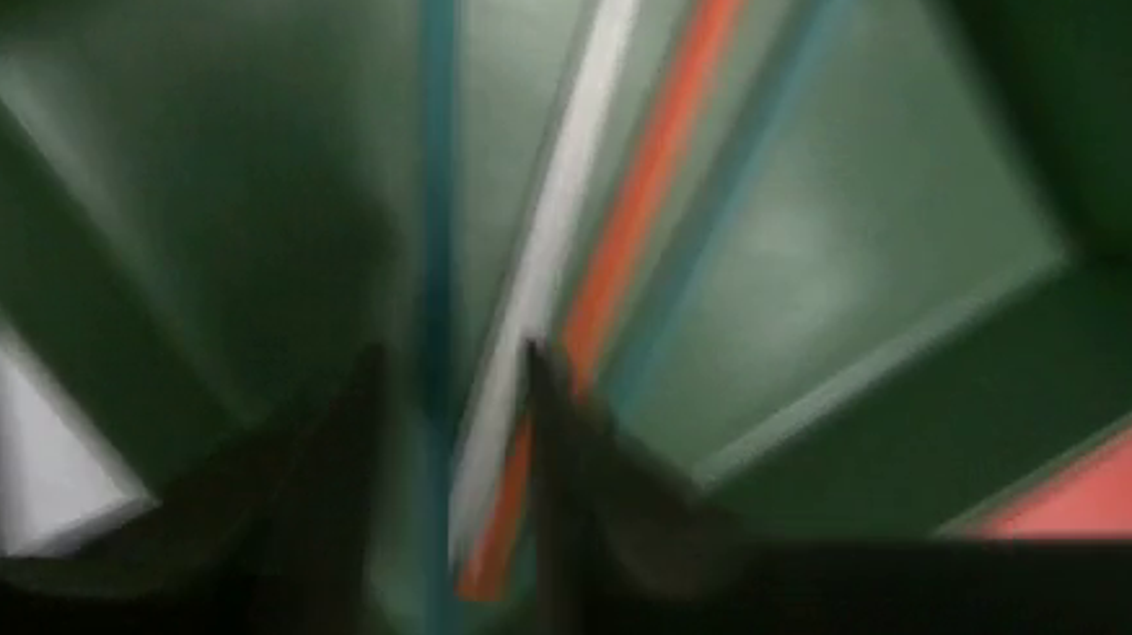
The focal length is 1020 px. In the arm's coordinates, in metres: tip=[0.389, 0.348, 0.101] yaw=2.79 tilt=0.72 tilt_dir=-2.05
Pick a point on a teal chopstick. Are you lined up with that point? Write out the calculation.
Teal chopstick: pixel (786, 73)
Spot straight below the gripper: (428, 255)
Offset right in the image ≈ 0.079 m
Offset up in the image ≈ 0.041 m
Image right, in the arm's axes = (cos(yaw), sin(yaw)) = (cos(2.79), sin(2.79)) = (-0.939, 0.344)
Image up, in the arm's axes = (-sin(yaw), cos(yaw)) = (-0.344, -0.939)
Move = offset right × image right + offset up × image up = 0.079 × (-0.939, 0.344) + 0.041 × (-0.344, -0.939) = (-0.088, -0.011) m
Goal = tip + move = (0.389, 0.348) + (-0.088, -0.011) = (0.301, 0.337) m
Length of the move = √((-0.088)² + (-0.011)²) = 0.089 m
Lined up (within 0.02 m)? 0.089 ≥ 0.02, so no
